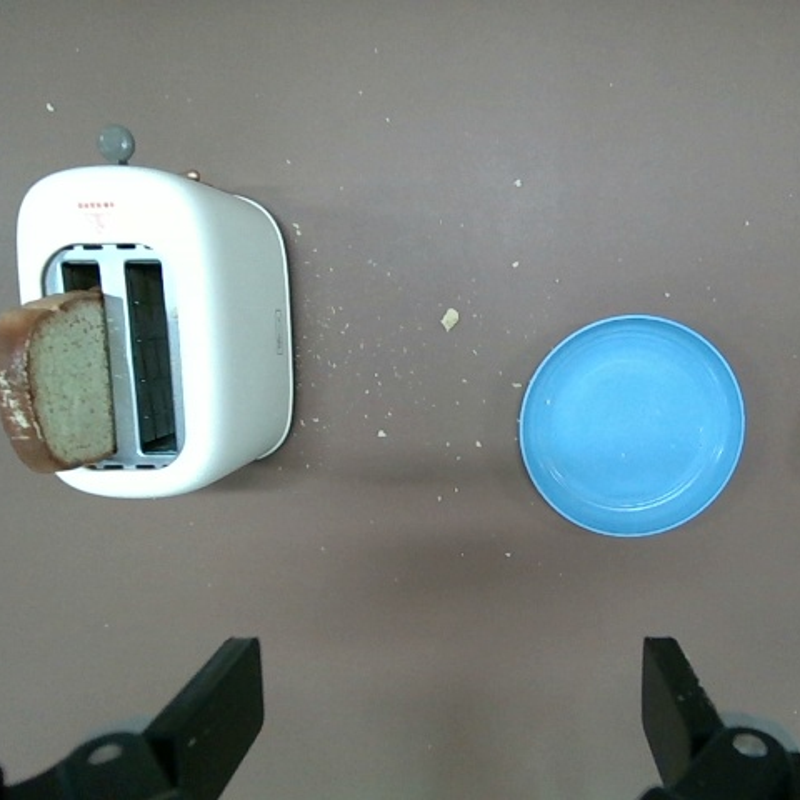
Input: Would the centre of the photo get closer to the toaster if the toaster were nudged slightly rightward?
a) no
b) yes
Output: b
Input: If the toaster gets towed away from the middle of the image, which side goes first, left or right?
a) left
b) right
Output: a
